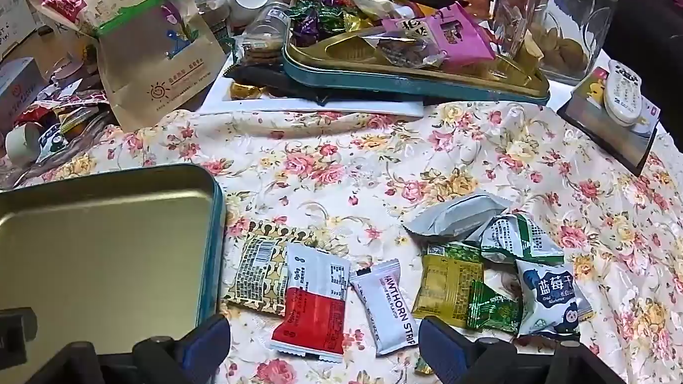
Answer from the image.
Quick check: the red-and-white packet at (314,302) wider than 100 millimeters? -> no
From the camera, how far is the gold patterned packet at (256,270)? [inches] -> 9.9 inches
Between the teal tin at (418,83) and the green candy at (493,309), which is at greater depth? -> the teal tin
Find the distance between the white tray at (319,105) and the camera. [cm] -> 34.9 centimeters
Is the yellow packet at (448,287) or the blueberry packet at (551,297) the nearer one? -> the blueberry packet
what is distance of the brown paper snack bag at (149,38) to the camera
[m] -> 0.327 meters
